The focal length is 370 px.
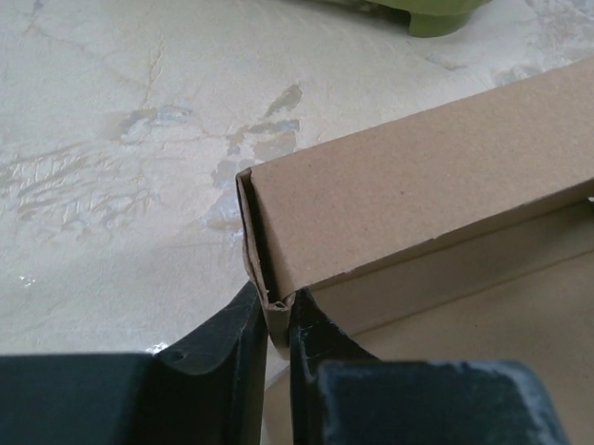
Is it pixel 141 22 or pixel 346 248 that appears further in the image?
pixel 141 22

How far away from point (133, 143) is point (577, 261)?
0.888 feet

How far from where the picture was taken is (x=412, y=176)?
13.6 centimetres

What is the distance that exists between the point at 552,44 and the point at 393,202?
0.272 metres

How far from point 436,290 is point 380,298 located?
3.2 cm

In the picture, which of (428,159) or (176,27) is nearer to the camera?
(428,159)

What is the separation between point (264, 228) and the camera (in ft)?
0.451

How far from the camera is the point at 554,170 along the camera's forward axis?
0.133 meters

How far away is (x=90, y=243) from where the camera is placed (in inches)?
7.87

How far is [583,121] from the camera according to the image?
0.142 meters

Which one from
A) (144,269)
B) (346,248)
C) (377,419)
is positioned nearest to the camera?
(377,419)

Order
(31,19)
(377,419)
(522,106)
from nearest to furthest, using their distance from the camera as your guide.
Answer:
(377,419)
(522,106)
(31,19)

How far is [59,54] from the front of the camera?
0.801 ft

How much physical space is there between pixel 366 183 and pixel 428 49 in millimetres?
198

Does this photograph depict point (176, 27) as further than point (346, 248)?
Yes

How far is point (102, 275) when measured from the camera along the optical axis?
0.194 meters

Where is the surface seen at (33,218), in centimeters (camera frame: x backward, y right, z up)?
(-20.2, -14.4, 0.2)

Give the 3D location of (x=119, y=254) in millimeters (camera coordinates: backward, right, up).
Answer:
(-199, -96, -17)

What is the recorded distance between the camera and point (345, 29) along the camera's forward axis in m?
0.278

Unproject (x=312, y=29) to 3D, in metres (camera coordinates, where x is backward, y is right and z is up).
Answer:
(-0.274, 0.012, 0.143)

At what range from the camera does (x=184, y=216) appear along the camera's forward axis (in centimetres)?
21.1

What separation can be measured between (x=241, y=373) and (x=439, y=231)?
0.083 metres

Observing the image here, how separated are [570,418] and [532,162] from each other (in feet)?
0.461
